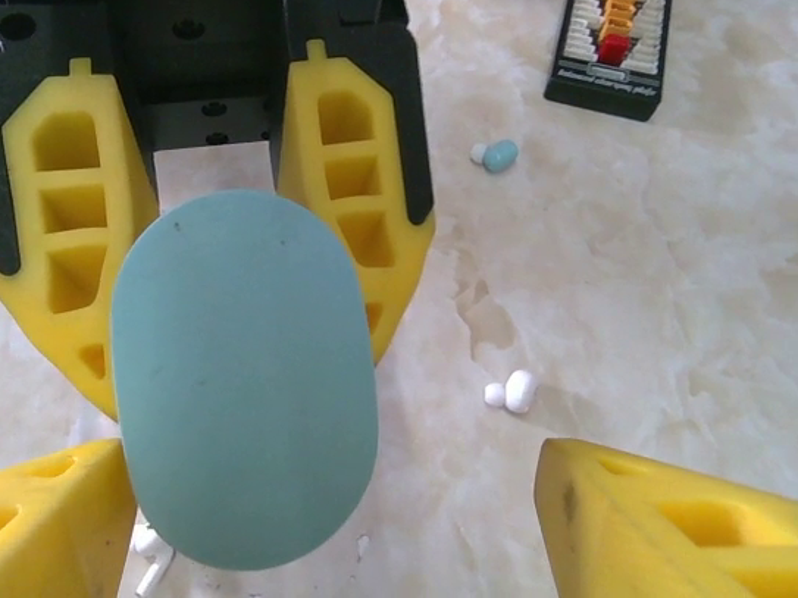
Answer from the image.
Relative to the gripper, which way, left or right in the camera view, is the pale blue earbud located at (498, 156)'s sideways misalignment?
Right.
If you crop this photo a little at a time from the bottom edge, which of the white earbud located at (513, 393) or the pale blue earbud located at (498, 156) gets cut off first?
The white earbud.
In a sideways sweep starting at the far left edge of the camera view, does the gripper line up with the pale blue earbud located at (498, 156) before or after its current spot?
After.
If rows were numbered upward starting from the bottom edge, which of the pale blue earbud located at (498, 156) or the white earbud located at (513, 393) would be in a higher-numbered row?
The pale blue earbud.
